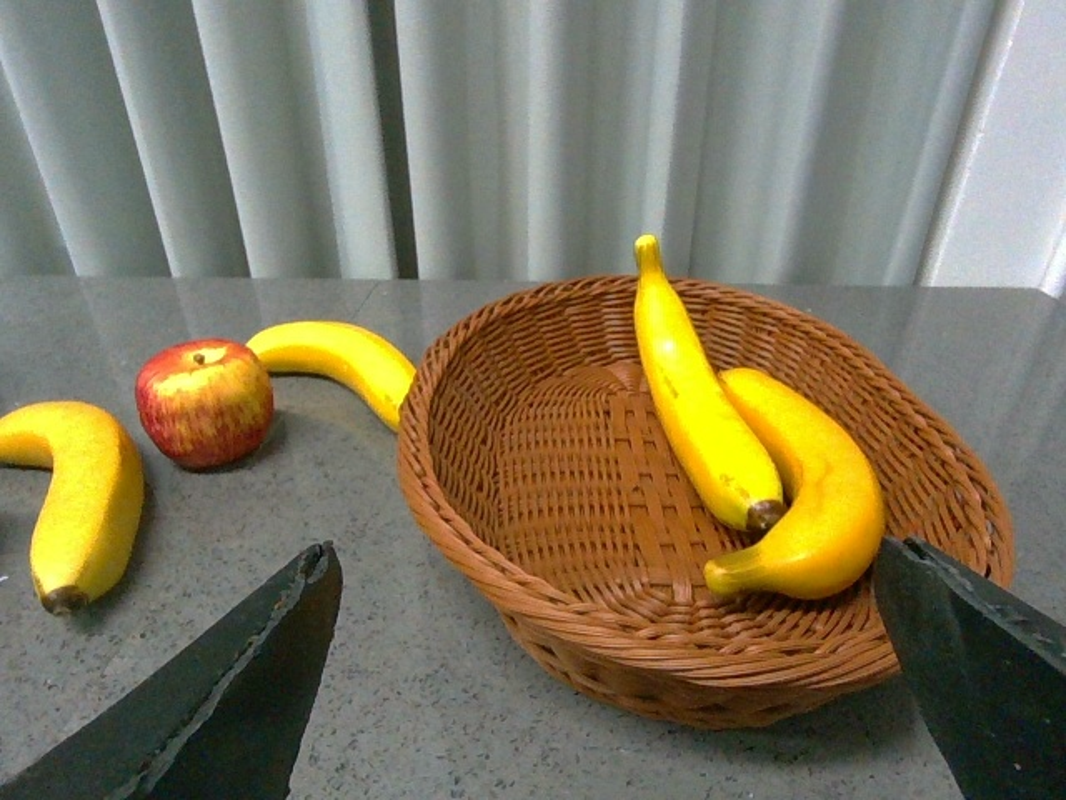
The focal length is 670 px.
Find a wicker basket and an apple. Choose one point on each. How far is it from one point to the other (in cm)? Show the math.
Wicker basket: pixel (542, 479), depth ≈ 35.2 cm
Apple: pixel (202, 392), depth ≈ 35.6 cm
Difference across the image ≈ 18.9 cm
Depth difference = 35.6 - 35.2 = 0.4 cm
Distance = sqrt(difference across the image^2 + depth difference^2) = sqrt(18.9^2 + 0.4^2) = 18.9 cm
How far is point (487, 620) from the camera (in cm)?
28.8
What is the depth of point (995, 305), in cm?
61.9
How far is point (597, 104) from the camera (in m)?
0.613
